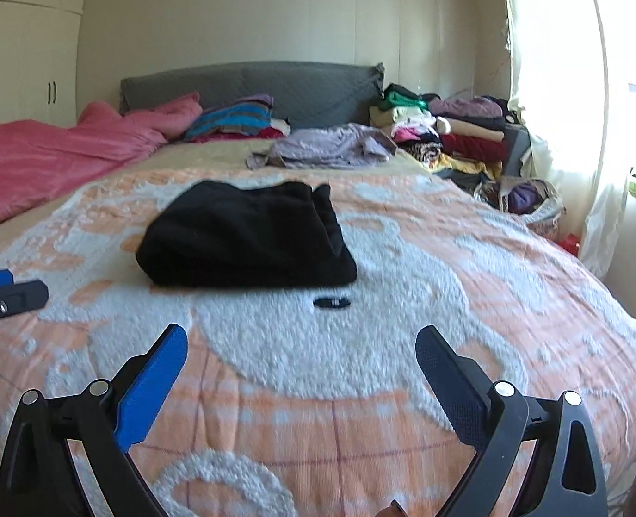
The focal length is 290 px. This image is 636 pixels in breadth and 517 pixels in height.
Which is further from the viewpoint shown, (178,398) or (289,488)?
(178,398)

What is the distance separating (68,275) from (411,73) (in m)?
2.64

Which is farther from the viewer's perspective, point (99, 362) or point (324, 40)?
point (324, 40)

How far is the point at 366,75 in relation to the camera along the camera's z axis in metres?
1.83

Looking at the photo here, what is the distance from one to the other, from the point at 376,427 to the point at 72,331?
0.24 m

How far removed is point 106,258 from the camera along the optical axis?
28.0cm

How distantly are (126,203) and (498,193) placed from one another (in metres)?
1.62

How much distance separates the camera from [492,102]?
148.7cm

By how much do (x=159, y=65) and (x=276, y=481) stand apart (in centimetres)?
275.4

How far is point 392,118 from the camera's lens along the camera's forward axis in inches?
62.36

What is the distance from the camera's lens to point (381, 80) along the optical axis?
72.21 inches

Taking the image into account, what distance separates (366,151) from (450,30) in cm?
223.7

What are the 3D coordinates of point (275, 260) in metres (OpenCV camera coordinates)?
(-0.035, 0.002, 0.233)

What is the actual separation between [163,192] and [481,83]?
267.2cm

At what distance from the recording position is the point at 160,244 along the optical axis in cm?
21.9

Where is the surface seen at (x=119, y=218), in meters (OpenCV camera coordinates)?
(-0.333, -0.065, 0.389)

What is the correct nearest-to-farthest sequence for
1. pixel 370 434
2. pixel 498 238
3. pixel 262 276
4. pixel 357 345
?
pixel 370 434, pixel 357 345, pixel 262 276, pixel 498 238

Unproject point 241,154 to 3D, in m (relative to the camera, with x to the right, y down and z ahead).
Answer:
(-0.306, -0.419, 1.062)

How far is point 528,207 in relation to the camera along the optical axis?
116.0 centimetres

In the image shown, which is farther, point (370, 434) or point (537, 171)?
point (537, 171)

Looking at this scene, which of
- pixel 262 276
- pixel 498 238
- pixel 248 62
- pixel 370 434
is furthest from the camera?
pixel 248 62

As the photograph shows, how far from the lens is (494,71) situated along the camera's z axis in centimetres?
160.1

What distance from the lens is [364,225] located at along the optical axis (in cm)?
40.7
